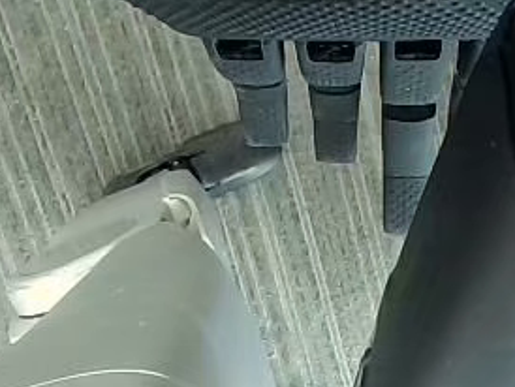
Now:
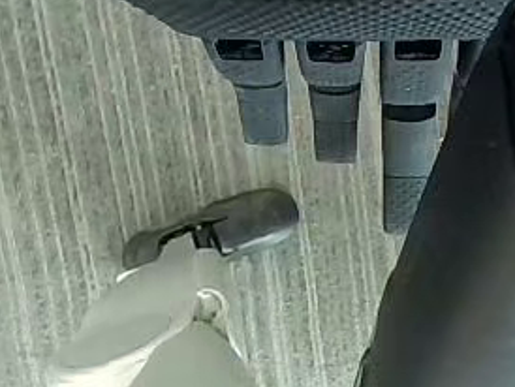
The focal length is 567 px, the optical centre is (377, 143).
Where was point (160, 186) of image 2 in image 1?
[132, 127]
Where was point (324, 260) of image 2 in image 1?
[316, 193]
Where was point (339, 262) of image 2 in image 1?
[333, 189]
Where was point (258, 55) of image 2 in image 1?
on the gripper
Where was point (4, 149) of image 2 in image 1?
out of view
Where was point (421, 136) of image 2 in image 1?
on the gripper
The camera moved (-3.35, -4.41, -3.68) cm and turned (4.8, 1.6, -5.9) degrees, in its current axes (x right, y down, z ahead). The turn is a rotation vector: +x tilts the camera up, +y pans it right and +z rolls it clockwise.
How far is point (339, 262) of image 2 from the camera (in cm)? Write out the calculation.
Match in image 1: (333, 189)
Lens distortion: small
Corrected for the turn = (333, 189) rotated by (-4.8, -1.6, 5.9) degrees = (310, 232)
Disparity in y = 232 − 262 = -30 px
Pixels from centre = 232 − 143 = 89 px
Depth = (focal length × move down − pixels from centre × move ahead) ÷ disparity = (567 × (-4.41) − 89 × (-3.68)) ÷ (-30) = (-2500.47 − (-327.52)) ÷ (-30) = -2172.95 ÷ (-30) = 72.4 cm
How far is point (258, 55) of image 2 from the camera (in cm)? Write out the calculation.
Match in image 1: it moves with the camera, so can't triangulate
Depth by eye ≈ 12.4 cm
